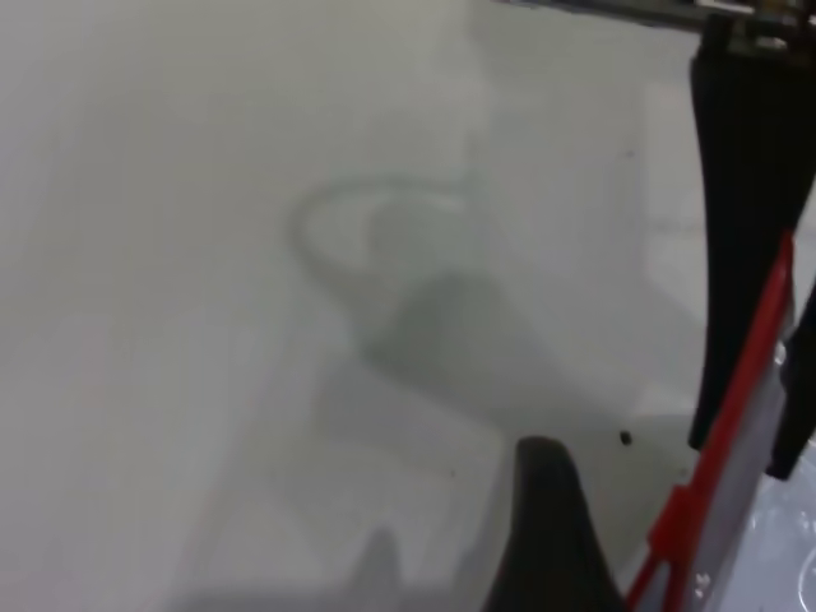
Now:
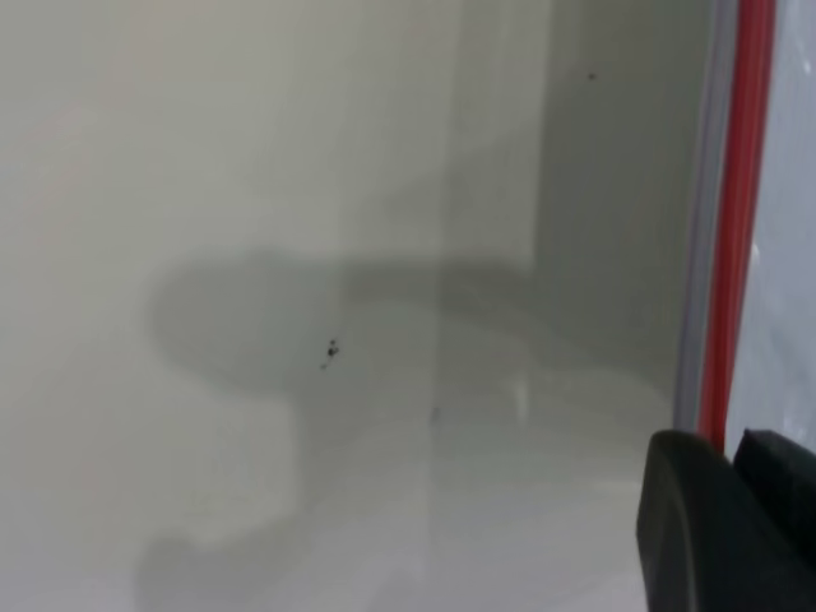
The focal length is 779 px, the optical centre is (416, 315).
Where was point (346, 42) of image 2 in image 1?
[251, 485]
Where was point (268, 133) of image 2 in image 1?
[192, 575]
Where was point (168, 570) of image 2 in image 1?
out of view
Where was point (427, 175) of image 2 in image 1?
[332, 582]
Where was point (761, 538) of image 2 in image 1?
on the gripper
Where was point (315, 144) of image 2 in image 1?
[233, 576]
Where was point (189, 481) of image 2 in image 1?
out of view
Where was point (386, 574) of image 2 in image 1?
out of view
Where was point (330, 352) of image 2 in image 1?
out of view
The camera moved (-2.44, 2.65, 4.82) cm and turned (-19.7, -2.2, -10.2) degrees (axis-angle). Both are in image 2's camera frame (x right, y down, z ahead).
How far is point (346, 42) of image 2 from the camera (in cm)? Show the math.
Match in image 1: (251, 485)
Lens distortion: small
Without the rotation = (251, 485) rotated by (19.7, 2.2, 10.2) degrees = (280, 186)
Disparity in y = 186 − 42 = 144 px
Pixels from centre = 186 − 315 = -129 px
Depth = (focal length × move down − pixels from centre × move ahead) ÷ disparity = (779 × 2.65 − (-129) × 4.82) ÷ 144 = (2064.35 − (-621.78)) ÷ 144 = 2686.13 ÷ 144 = 18.7 cm
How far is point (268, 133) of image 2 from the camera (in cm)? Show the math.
Match in image 1: (192, 575)
Lens distortion: small
Without the rotation = (192, 575) rotated by (19.7, 2.2, 10.2) degrees = (216, 260)
Disparity in y = 260 − 133 = 127 px
Pixels from centre = 260 − 315 = -55 px
Depth = (focal length × move down − pixels from centre × move ahead) ÷ disparity = (779 × 2.65 − (-55) × 4.82) ÷ 127 = (2064.35 − (-265.1)) ÷ 127 = 2329.45 ÷ 127 = 18.3 cm
